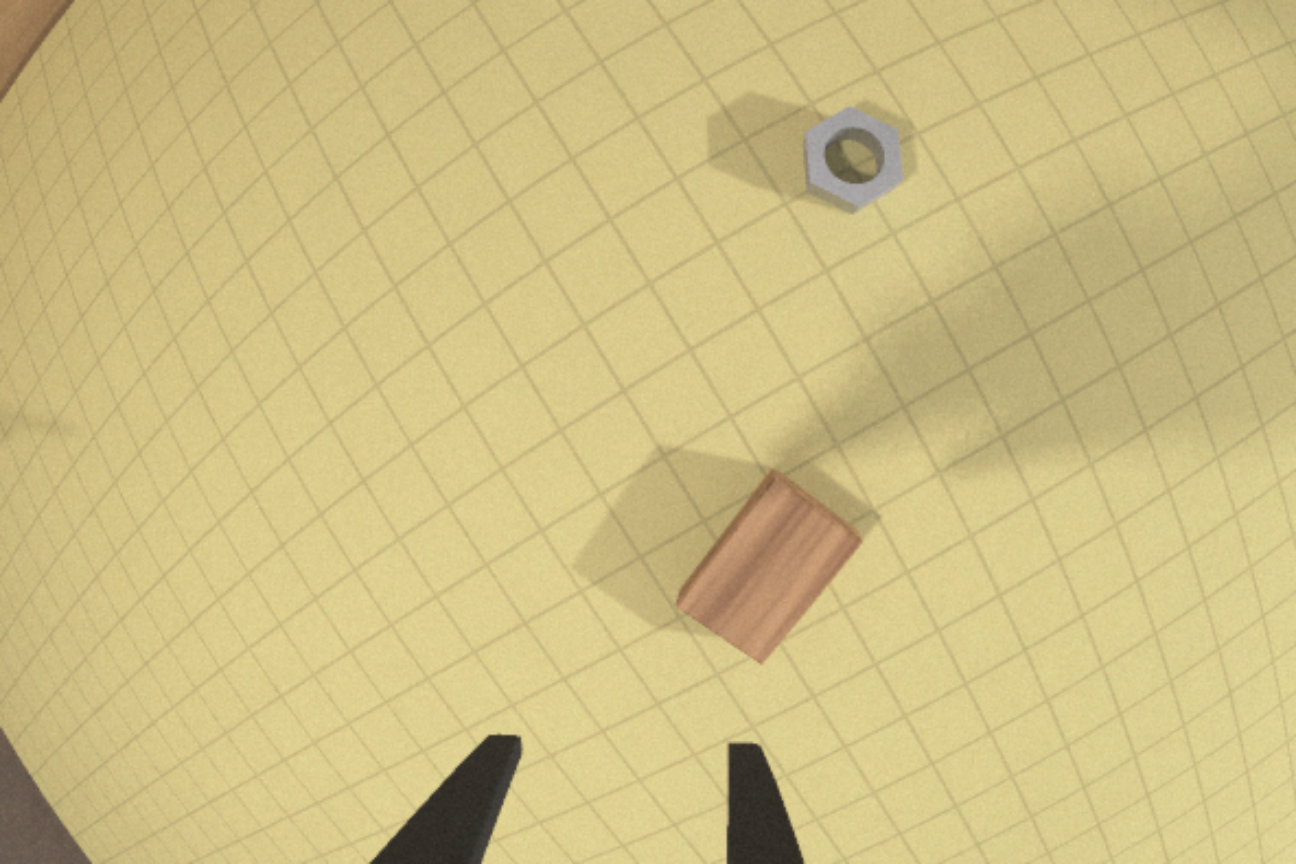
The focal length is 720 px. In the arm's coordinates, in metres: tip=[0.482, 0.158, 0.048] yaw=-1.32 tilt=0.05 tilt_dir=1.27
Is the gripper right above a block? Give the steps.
Block: pixel (767, 567)
Where the gripper would land: (685, 556)
Gap right in the picture ~ 0.031 m
Gap up in the picture ~ 0.002 m
Picture right, in the arm's axes = (cos(yaw), sin(yaw)) = (cos(-1.32), sin(-1.32)) = (0.248, -0.969)
Picture up, in the arm's axes = (-sin(yaw), cos(yaw)) = (0.969, 0.248)
Move = gap right * picture right + gap up * picture up = 0.031 * (0.248, -0.969) + 0.002 * (0.969, 0.248) = (0.010, -0.030) m
Target = tip + move = (0.482, 0.158) + (0.010, -0.030) = (0.492, 0.128) m
Length of the move = sqrt(0.010**2 + (-0.030)**2) = 0.032 m
Lined up (within 0.02 m)? 0.032 >= 0.02, so no
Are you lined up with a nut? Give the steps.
Nut: pixel (861, 134)
Where the gripper would land: (685, 556)
Gap right in the picture ~ 0.062 m
Gap up in the picture ~ 0.157 m
Picture right, in the arm's axes = (cos(yaw), sin(yaw)) = (cos(-1.32), sin(-1.32)) = (0.248, -0.969)
Picture up, in the arm's axes = (-sin(yaw), cos(yaw)) = (0.969, 0.248)
Move = gap right * picture right + gap up * picture up = 0.062 * (0.248, -0.969) + 0.157 * (0.969, 0.248) = (0.168, -0.021) m
Target = tip + move = (0.482, 0.158) + (0.168, -0.021) = (0.650, 0.137) m
Length of the move = sqrt(0.168**2 + (-0.021)**2) = 0.169 m
Lined up (within 0.02 m)? 0.169 >= 0.02, so no
